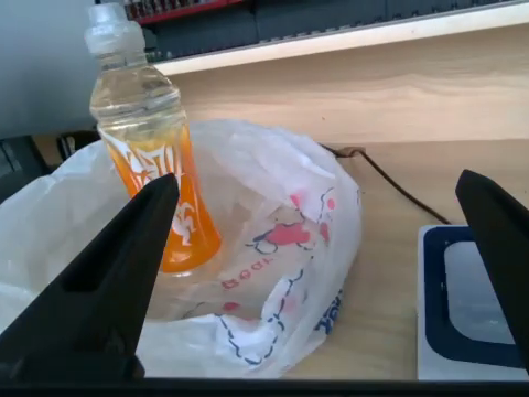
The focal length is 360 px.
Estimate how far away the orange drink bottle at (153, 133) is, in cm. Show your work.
Physical size ≈ 6.5 cm
Endpoints: (110, 154), (186, 119)
Size in pixels = √((186 - 110)² + (154 - 119)²) = 84 px
Depth = focal length · physical size / size in pixels = 360 · 6.5 / 84 = 27.9 cm
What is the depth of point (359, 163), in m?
0.51
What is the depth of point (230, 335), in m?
0.23
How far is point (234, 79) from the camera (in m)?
0.61
